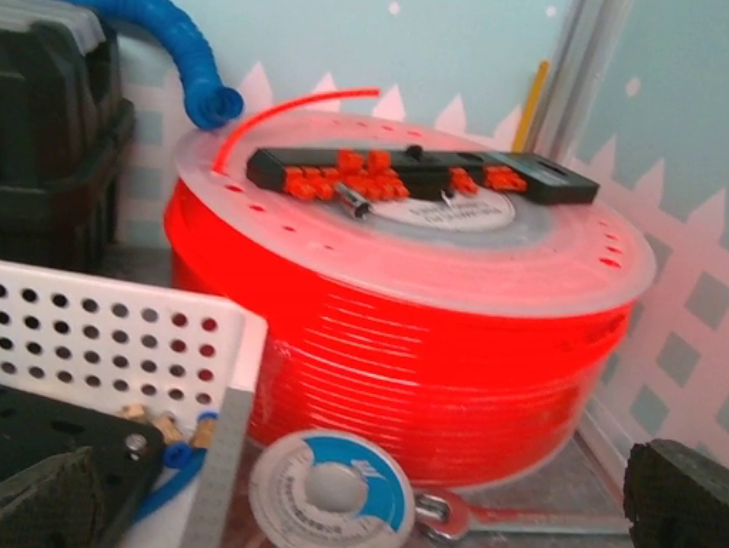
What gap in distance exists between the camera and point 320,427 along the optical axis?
28.2cm

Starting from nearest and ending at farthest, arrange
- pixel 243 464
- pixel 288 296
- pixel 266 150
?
pixel 288 296
pixel 243 464
pixel 266 150

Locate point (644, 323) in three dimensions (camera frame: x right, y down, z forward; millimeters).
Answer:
(215, 38, 432)

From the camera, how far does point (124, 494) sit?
0.738 ft

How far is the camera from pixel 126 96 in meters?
0.452

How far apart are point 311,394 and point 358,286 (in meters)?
0.069

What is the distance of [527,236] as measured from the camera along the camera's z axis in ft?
1.089

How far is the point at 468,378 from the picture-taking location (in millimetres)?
264

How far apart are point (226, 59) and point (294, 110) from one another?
68 mm

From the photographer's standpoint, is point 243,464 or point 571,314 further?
point 243,464

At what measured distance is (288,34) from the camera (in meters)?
0.444

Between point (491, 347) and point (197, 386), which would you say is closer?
point (491, 347)

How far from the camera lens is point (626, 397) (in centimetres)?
44.7

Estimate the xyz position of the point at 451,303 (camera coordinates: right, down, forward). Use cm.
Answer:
(3.7, 1.3, 24.1)

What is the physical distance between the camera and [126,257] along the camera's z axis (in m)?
0.444

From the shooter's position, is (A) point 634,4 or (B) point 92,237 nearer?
(B) point 92,237

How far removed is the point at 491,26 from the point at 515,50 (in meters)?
0.032

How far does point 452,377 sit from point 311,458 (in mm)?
78

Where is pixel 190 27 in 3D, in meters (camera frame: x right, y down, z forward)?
(-0.125, -0.177, 0.396)

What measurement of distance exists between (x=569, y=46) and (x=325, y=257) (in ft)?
1.167

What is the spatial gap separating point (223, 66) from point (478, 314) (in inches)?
12.82

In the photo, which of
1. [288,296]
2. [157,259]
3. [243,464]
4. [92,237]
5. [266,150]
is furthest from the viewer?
[157,259]

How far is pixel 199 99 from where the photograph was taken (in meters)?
0.363
